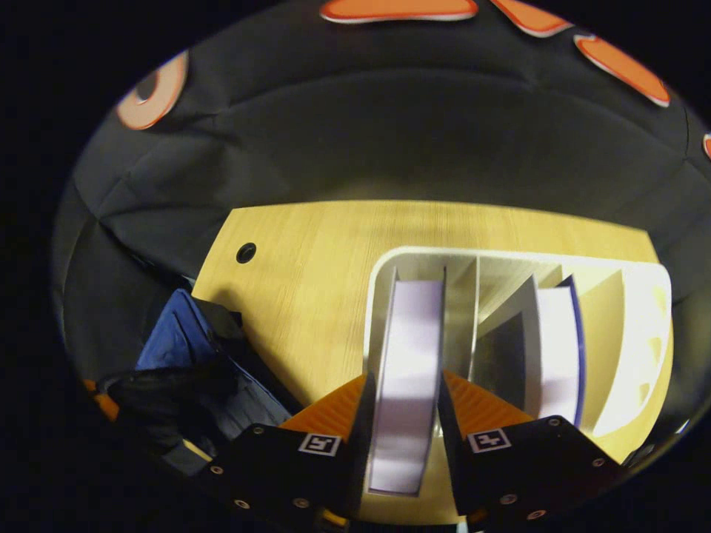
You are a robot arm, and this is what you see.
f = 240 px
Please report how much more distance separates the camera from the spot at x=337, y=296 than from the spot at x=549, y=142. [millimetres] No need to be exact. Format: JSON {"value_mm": 203}
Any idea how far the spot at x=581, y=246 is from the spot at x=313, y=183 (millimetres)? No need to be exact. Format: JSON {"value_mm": 542}
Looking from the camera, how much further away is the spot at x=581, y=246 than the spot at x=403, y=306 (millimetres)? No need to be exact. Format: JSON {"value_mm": 152}
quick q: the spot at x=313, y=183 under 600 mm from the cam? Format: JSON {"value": true}
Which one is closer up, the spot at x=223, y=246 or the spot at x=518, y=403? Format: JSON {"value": "spot at x=518, y=403"}
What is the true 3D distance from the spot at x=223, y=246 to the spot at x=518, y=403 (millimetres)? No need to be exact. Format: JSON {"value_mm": 629}
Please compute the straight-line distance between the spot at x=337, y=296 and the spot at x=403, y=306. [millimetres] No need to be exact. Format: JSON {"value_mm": 244}
